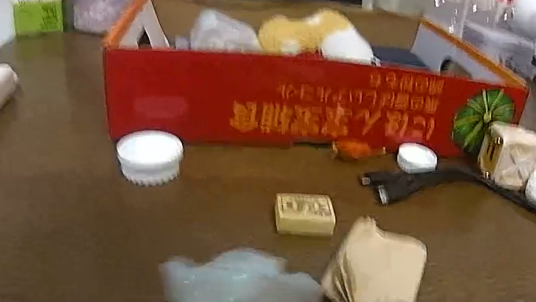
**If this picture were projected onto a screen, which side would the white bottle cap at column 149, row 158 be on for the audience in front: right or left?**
left

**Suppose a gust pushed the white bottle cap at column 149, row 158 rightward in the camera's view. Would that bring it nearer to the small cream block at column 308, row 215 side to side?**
yes

